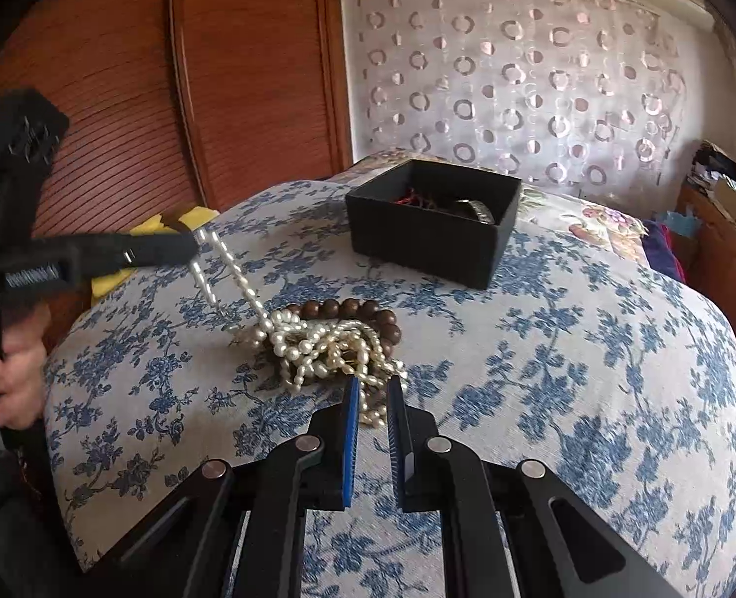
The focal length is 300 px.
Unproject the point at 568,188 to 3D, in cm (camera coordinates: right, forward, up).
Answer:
(134.5, 161.6, 76.2)

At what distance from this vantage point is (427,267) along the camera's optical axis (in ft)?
0.790

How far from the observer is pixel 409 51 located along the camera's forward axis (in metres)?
1.571

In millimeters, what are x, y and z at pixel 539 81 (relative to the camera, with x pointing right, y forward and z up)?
(1052, 1292, 1371)

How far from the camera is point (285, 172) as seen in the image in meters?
1.124

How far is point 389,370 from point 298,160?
121.3cm

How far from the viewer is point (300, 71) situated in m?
0.962

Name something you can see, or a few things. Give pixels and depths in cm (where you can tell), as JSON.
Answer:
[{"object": "open black box", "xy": [431, 225], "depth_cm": 21.3}, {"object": "brown wooden bead bracelet", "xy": [355, 311]}, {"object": "cream pearl necklace", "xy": [320, 348]}, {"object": "blue floral bedspread", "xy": [596, 348], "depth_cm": 16.8}]

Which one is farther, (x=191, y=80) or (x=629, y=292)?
(x=191, y=80)

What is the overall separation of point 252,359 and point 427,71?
2199mm

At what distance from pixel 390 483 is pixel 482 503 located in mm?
84

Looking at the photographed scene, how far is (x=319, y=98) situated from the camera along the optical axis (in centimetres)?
112.1

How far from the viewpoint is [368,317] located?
19.8 cm

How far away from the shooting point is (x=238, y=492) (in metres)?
0.064

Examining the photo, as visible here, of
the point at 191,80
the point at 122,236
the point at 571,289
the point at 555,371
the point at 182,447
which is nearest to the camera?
the point at 122,236

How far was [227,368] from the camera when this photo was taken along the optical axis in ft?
0.612

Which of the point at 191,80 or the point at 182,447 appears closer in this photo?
the point at 182,447

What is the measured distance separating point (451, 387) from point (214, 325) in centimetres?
18.2
